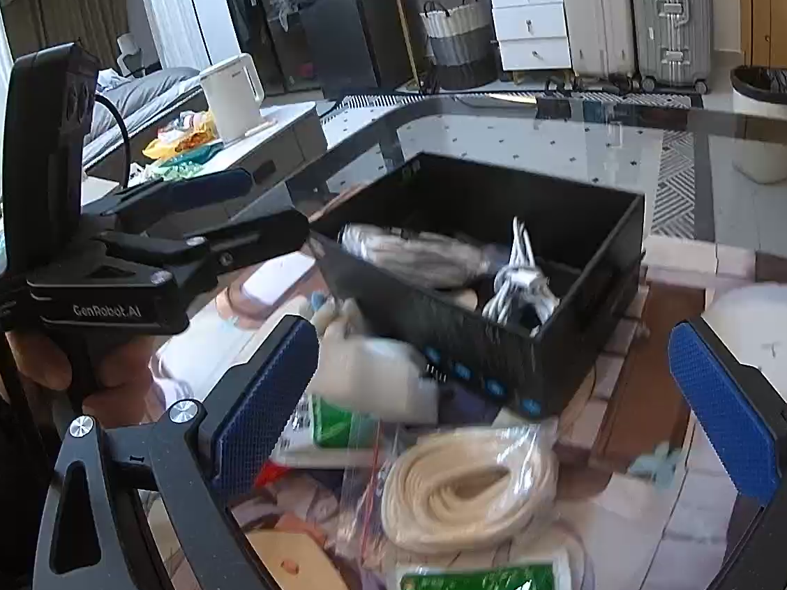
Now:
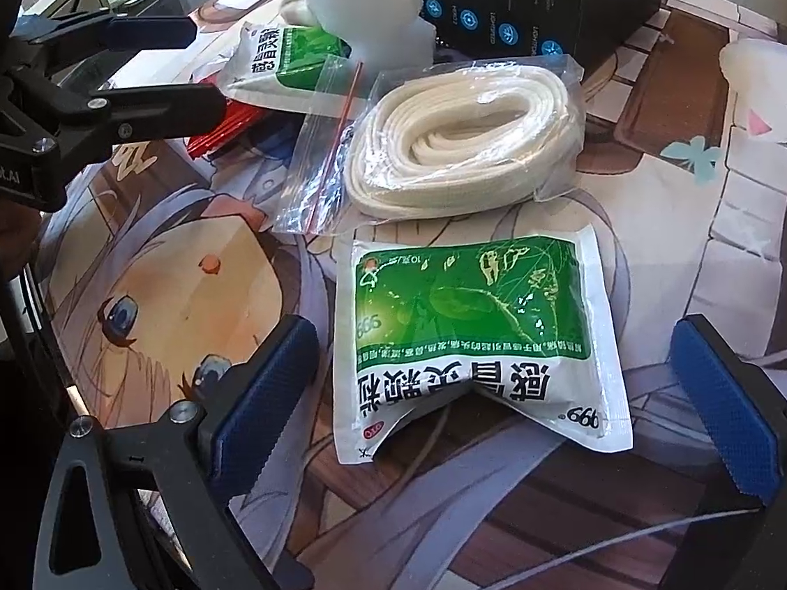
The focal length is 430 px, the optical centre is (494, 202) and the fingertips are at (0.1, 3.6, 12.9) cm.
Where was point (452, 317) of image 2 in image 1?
out of view
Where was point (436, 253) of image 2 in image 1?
[454, 578]
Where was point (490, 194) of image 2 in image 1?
[487, 540]
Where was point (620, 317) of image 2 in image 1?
out of view
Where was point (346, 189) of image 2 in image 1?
[385, 528]
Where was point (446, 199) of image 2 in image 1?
[457, 544]
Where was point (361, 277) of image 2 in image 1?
out of view
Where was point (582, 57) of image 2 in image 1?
[556, 406]
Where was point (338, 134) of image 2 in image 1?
[372, 476]
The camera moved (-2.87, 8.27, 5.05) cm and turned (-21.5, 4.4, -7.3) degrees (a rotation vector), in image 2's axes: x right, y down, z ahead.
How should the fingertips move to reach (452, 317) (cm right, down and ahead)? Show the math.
Match in image 1: out of view, so can't triangulate
Depth by eye ≈ 10.7 cm
Right of the camera = (x - centre x) · depth / focal length = (452 - 494) · 10.7 / 430 = -1.0 cm
Down from the camera = (y - centre y) · depth / focal length = (317 - 202) · 10.7 / 430 = 2.9 cm
From the fingertips = (right, down, depth) - fingertips = (-1.0, 2.9, 10.7) - (0.1, 3.6, 12.9) = (-1.1, -0.7, -2.2) cm
Between the fingers? maybe
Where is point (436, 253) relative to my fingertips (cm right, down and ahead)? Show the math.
Match in image 1: (454, 578)
Lens distortion: too large to triangulate
Depth by eye ≈ 12.4 cm
Right of the camera = (x - centre x) · depth / focal length = (436 - 494) · 12.4 / 430 = -1.7 cm
Down from the camera = (y - centre y) · depth / focal length = (253 - 202) · 12.4 / 430 = 1.5 cm
From the fingertips = (right, down, depth) - fingertips = (-1.7, 1.5, 12.4) - (0.1, 3.6, 12.9) = (-1.8, -2.1, -0.5) cm
Between the fingers? no
